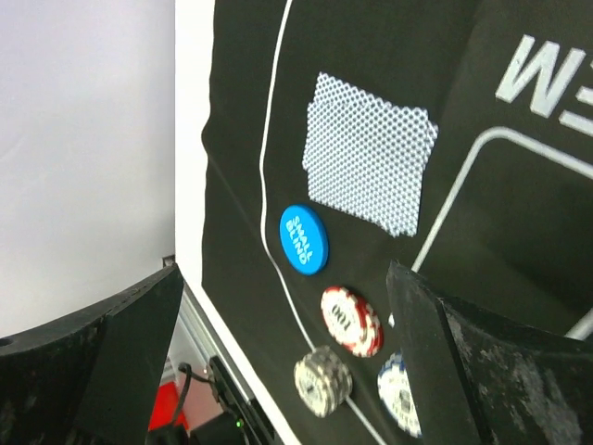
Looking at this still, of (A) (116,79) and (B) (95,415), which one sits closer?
(B) (95,415)

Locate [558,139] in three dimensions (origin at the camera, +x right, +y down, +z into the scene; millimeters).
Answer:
(92, -30, 128)

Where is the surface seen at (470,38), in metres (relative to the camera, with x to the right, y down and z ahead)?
(0.068, -0.074, 0.143)

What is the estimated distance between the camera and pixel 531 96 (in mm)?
131

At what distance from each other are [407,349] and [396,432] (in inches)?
5.82

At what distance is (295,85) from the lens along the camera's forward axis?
0.236 m

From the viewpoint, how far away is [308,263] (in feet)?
0.859

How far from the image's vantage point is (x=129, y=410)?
102 mm

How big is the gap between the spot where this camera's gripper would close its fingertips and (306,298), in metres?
0.141

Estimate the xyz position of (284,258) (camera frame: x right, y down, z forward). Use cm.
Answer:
(-1.1, 2.7, 29.4)

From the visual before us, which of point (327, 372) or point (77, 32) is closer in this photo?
point (327, 372)

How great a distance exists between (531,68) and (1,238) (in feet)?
1.782

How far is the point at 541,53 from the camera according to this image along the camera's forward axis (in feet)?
0.412

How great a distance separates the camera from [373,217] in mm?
207

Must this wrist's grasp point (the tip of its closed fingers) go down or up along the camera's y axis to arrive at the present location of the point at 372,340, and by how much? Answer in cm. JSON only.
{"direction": "down", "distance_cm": 5.2}

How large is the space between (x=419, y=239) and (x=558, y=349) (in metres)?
0.126

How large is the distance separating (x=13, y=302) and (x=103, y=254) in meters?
0.127

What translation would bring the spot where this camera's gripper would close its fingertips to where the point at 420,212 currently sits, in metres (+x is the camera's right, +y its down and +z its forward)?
(0.067, -0.026, 0.033)

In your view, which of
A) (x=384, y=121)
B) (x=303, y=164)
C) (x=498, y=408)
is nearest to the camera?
(x=498, y=408)

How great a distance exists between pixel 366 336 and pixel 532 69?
164mm

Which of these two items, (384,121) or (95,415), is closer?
(95,415)

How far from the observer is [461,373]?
0.083m

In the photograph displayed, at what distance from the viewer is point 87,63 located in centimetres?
38.0

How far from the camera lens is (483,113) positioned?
146 millimetres

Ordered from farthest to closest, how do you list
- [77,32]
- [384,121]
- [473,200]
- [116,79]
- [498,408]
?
[116,79] > [77,32] > [384,121] > [473,200] > [498,408]

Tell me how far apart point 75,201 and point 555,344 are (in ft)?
1.707

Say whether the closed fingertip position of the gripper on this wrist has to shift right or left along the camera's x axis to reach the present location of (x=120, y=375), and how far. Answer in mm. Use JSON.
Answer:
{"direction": "left", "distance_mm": 42}
